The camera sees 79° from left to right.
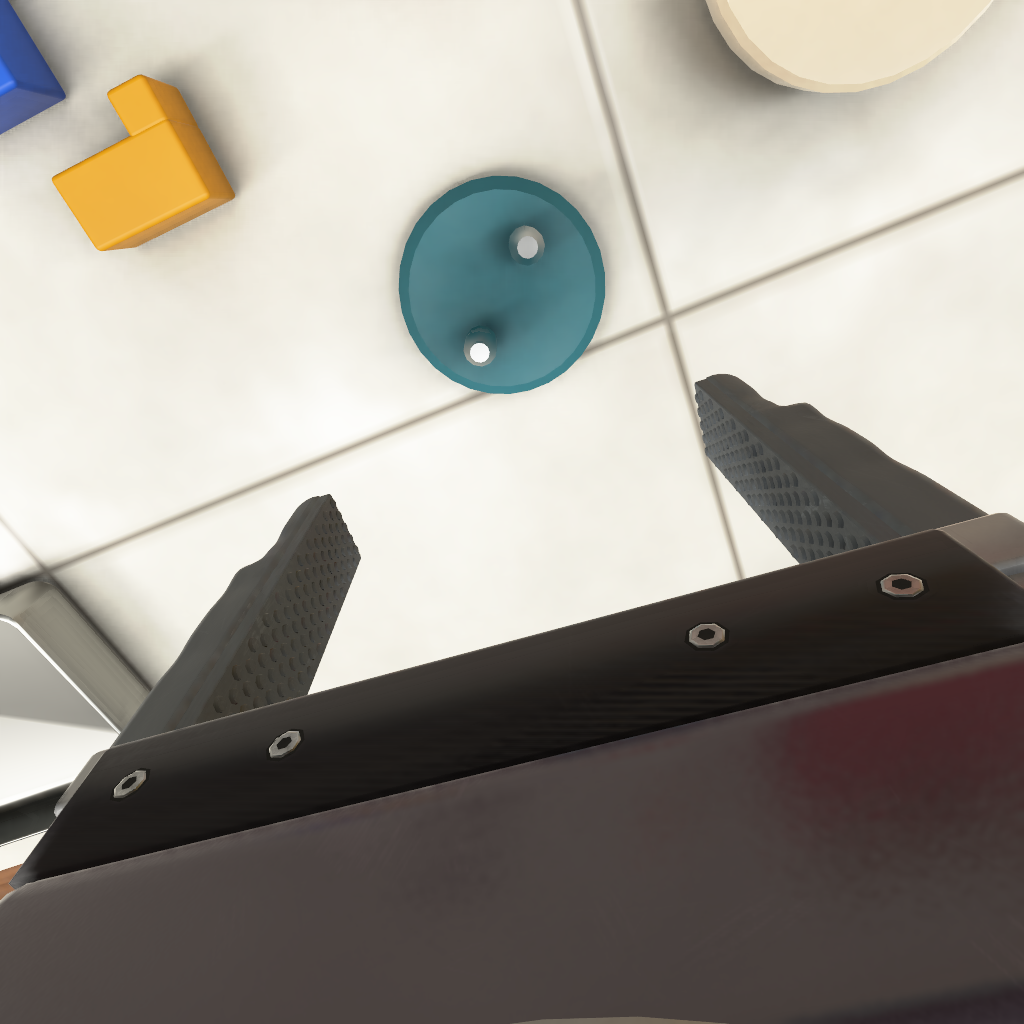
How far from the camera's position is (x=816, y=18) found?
203mm

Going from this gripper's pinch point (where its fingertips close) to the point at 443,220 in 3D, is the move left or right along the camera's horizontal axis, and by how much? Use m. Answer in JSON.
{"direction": "left", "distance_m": 0.030}

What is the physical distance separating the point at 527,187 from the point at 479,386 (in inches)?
3.30

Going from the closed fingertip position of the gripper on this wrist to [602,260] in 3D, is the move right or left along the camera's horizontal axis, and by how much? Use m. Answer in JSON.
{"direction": "right", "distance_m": 0.038}

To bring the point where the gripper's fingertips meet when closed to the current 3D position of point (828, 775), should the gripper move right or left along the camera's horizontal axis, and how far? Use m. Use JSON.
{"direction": "right", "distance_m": 0.023}

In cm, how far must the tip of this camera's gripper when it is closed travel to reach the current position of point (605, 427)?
13.1

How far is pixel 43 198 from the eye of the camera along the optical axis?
25.5 cm

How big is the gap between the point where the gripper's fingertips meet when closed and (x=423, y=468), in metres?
0.136

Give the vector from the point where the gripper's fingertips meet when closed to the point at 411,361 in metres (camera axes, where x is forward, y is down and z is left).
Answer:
(0.103, -0.059, 0.049)

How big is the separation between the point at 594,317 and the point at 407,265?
8.3 cm

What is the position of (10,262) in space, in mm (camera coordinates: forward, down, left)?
(266, -108, 217)

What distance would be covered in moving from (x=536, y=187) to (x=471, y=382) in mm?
84

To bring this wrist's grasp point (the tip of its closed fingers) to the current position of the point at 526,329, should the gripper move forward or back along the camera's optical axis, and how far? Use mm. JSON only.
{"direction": "forward", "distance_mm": 85}

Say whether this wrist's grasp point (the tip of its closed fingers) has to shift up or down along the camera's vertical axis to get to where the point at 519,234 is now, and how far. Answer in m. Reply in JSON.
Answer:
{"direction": "up", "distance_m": 0.095}

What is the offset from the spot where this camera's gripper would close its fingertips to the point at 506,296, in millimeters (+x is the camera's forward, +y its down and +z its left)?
(79, -81, 4)

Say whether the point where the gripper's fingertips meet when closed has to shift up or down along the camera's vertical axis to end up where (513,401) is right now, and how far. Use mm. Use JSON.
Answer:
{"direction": "up", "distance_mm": 42}

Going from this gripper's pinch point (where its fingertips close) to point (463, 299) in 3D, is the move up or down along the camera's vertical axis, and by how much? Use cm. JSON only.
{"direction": "up", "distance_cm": 8.0}

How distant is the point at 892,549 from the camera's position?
0.070 metres

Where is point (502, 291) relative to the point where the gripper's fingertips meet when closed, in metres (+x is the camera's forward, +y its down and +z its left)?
(0.078, -0.083, 0.006)

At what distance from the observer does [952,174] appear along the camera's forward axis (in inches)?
10.17
